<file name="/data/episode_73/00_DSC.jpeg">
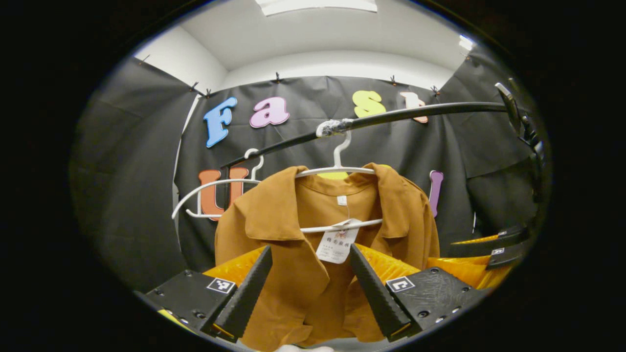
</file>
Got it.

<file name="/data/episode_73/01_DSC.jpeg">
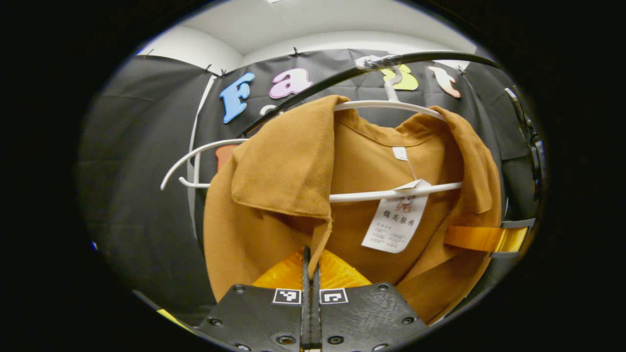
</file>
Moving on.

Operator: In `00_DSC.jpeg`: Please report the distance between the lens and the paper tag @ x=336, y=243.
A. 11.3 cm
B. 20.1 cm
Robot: B
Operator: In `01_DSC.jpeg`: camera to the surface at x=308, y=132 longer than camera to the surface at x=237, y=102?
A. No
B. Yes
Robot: A
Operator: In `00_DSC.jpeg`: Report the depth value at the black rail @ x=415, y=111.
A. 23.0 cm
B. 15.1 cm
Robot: B
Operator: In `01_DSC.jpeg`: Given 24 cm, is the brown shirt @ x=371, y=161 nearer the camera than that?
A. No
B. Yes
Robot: B
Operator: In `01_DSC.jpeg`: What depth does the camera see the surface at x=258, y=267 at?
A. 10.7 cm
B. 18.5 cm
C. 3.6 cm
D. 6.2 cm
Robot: A
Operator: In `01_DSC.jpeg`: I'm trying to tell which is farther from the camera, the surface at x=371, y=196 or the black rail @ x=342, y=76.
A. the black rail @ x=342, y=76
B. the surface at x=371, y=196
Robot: A
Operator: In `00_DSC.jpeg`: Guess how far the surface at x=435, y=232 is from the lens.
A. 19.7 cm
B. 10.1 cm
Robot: A
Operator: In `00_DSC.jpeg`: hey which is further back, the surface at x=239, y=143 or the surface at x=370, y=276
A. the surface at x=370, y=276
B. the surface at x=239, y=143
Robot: B
